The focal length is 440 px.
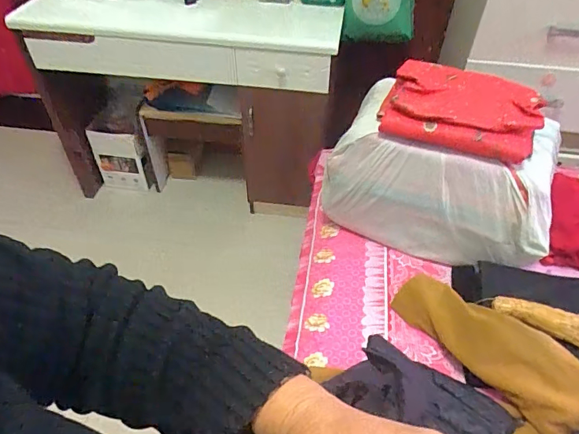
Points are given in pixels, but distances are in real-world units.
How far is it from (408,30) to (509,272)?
96.1 centimetres

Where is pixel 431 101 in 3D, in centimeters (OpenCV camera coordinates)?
(28.1, -22.7, 85.9)

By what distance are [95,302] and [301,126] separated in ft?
4.379

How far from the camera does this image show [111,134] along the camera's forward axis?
1782 millimetres

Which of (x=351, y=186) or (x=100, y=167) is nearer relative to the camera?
(x=351, y=186)

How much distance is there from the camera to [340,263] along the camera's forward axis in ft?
3.374

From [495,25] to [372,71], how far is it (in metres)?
0.385

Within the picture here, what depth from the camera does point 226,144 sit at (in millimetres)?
1745

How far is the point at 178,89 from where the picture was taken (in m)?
1.548

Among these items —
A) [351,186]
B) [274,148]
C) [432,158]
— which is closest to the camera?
[432,158]

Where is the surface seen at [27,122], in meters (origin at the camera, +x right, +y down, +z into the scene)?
(-1.220, -0.440, 2.085)

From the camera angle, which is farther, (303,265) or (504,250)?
(303,265)

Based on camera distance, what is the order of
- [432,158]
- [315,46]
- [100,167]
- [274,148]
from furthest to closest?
[100,167], [274,148], [315,46], [432,158]

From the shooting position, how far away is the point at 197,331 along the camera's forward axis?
0.274 m

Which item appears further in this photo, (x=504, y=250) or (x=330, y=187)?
(x=330, y=187)

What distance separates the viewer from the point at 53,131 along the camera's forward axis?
1909mm

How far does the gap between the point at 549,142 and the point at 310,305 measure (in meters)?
0.622

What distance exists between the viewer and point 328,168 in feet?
3.358

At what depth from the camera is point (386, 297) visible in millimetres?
934

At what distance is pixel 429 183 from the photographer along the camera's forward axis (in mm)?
904

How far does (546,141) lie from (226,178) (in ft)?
4.200

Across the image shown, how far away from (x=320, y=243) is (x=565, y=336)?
1.794ft

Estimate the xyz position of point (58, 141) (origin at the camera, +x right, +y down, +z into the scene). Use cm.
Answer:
(-100.2, -32.7, 193.8)
